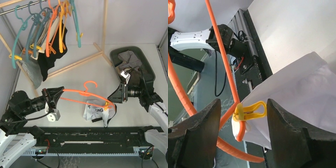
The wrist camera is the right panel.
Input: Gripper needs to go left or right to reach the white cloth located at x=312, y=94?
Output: Right, no doubt.
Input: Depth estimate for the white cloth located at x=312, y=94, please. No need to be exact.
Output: 21 cm, roughly.
